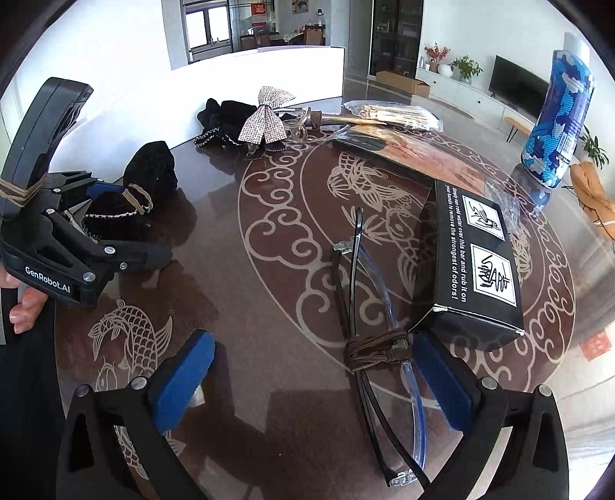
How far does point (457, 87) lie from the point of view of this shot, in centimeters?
It's 171.2 cm away.
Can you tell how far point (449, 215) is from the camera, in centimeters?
Its depth is about 11.9 cm.
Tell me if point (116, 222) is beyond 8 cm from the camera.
yes
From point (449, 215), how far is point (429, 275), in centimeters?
They're about 4.1 cm apart.
